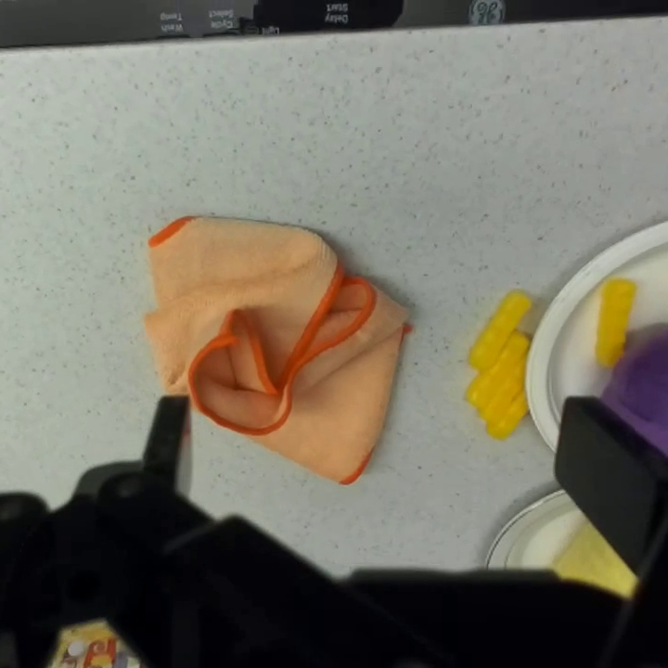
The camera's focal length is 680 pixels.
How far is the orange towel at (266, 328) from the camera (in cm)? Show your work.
True size ~ 16.4 cm
Opposite edges: (151, 272), (390, 390)
Size in pixels = sqrt((390 - 151)**2 + (390 - 272)**2) = 267 px
Distance from the camera = focal length * true size / size in pixels = 680 * 16.4 / 267 = 41.8 cm
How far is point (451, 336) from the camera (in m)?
0.420
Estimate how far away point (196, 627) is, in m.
0.098
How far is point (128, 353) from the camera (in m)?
0.441
